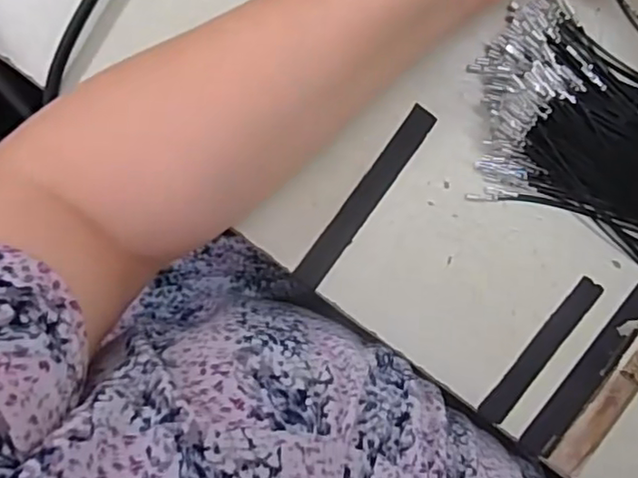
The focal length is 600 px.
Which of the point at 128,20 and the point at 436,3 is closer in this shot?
the point at 436,3

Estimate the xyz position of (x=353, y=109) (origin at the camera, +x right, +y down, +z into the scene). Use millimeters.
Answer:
(18, -64, 294)

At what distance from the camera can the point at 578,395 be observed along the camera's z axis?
13.02 inches

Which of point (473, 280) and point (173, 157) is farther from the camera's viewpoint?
point (473, 280)

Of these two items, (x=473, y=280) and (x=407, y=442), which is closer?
(x=407, y=442)

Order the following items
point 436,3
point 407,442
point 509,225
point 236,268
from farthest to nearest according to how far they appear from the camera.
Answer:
point 236,268, point 509,225, point 407,442, point 436,3

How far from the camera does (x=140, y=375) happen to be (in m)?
0.27

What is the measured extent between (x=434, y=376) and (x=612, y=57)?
0.20 m

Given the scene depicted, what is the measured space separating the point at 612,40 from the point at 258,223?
21.9cm

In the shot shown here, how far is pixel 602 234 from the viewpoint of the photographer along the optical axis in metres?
0.32

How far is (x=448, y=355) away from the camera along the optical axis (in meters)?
0.34

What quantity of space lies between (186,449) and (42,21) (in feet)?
0.78

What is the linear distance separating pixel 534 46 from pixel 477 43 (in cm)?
3.2

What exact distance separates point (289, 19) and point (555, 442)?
268mm

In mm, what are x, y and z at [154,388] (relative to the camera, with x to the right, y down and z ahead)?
(-65, 61, 261)

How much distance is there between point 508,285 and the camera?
328mm

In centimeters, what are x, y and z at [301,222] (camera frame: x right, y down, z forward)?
(-0.8, -0.9, 33.8)

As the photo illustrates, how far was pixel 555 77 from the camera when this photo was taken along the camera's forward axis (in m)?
0.29

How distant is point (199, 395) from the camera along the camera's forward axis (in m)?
0.27

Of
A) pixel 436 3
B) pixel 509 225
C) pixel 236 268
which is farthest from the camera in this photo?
pixel 236 268

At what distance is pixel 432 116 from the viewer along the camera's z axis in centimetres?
32.4

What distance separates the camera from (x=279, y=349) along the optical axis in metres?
0.30

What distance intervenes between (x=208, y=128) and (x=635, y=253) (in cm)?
23.5
